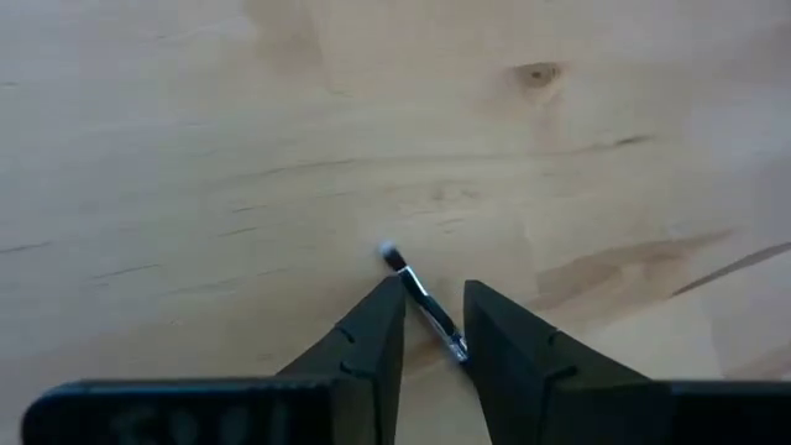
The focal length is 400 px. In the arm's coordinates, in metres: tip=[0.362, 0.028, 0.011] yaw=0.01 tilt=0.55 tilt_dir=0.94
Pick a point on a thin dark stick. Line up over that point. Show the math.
Thin dark stick: at (420, 297)
Spot straight below the gripper: (432, 295)
Offset right in the image ≈ -0.004 m
Offset up in the image ≈ -0.001 m
Image right, in the arm's axes = (cos(yaw), sin(yaw)) = (cos(0.01), sin(0.01)) = (1.000, 0.010)
Image up, in the arm's axes = (-sin(yaw), cos(yaw)) = (-0.010, 1.000)
Move = offset right × image right + offset up × image up = -0.004 × (1.000, 0.010) + (-0.001) × (-0.010, 1.000) = (-0.004, -0.001) m
New position = tip + move = (0.362, 0.028) + (-0.004, -0.001) = (0.358, 0.027) m
Length of the move = √((-0.004)² + (-0.001)²) = 0.004 m
Lined up before moving (within 0.02 m)? 0.004 < 0.02, so yes
